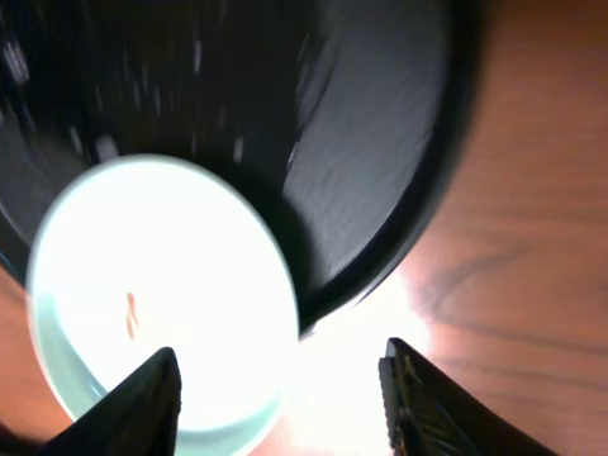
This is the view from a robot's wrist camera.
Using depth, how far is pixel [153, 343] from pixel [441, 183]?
Roughly 0.213 meters in a straight line.
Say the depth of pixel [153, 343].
0.280 meters, roughly.
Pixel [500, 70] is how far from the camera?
I'd estimate 0.195 meters.
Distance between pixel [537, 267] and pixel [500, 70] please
About 0.099 meters apart.
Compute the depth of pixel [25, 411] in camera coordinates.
The depth is 0.355 meters.
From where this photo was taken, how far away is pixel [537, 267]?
It's roughly 0.217 meters from the lens.
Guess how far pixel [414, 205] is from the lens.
Roughly 0.220 meters.
